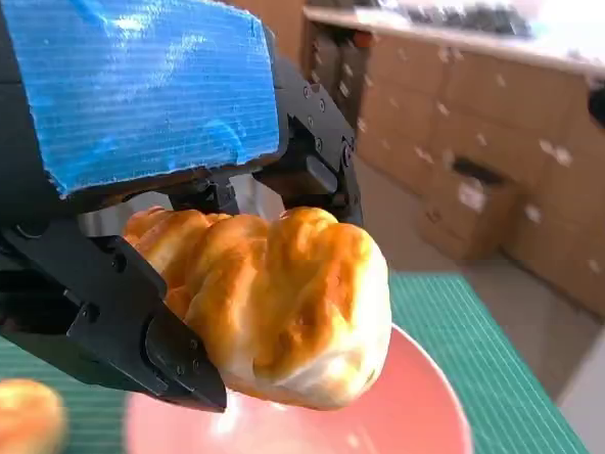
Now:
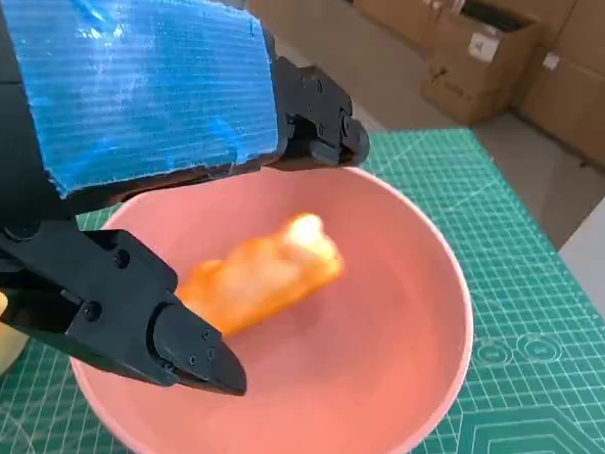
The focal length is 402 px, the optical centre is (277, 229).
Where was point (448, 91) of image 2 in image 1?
[442, 233]
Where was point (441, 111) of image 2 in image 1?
[437, 251]
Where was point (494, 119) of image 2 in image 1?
[486, 260]
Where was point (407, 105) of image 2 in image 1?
[404, 243]
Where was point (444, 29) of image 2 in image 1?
[436, 180]
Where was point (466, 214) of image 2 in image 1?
[464, 354]
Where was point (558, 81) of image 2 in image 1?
[542, 231]
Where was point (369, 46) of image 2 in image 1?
[369, 188]
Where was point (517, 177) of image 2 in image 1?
[513, 318]
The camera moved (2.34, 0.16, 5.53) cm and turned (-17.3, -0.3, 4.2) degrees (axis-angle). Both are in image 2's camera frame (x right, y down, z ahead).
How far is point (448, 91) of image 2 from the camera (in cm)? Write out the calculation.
Same point in image 1: (442, 233)
Lens distortion: small
Corrected for the turn = (442, 233) rotated by (17.3, 0.3, -4.2) degrees = (448, 95)
Parallax in y = 95 - 91 = 4 px, too small to triangulate
Depth by eye: about 167.6 cm
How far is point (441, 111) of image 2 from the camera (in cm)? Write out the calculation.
Same point in image 1: (437, 251)
Lens distortion: small
Corrected for the turn = (437, 251) rotated by (17.3, 0.3, -4.2) degrees = (442, 115)
Parallax in y = 115 - 111 = 4 px, too small to triangulate
Depth by eye: about 172.2 cm
